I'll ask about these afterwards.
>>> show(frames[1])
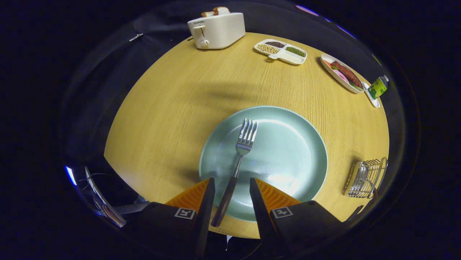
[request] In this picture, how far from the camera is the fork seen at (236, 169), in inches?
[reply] 6.7 in
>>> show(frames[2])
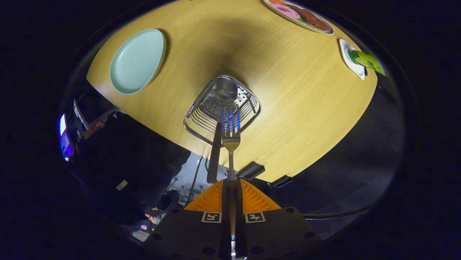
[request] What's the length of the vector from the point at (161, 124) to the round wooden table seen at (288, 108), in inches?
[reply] 13.0 in
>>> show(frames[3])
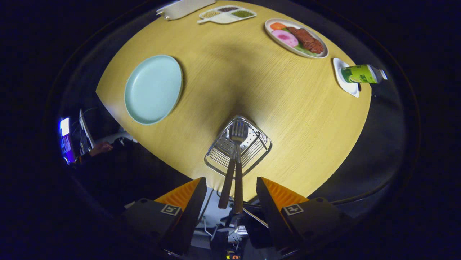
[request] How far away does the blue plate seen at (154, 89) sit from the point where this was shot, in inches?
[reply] 9.5 in
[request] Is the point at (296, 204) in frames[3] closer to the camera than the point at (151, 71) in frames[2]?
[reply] Yes
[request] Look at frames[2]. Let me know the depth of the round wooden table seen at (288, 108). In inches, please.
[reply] 9.2 in
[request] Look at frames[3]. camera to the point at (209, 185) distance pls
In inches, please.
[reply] 12.7 in
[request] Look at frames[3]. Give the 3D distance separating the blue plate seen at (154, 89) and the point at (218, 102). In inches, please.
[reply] 7.4 in
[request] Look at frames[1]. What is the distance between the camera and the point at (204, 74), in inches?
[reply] 10.1 in
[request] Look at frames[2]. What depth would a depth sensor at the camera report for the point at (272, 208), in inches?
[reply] 2.9 in
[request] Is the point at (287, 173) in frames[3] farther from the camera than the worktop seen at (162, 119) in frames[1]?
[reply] Yes
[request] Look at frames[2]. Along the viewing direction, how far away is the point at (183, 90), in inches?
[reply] 8.7 in
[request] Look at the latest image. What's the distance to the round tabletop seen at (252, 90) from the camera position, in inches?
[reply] 9.4 in
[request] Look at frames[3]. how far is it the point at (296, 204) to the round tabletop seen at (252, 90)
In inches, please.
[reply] 9.6 in
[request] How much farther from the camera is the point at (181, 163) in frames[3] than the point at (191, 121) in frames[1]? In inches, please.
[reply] 3.5 in
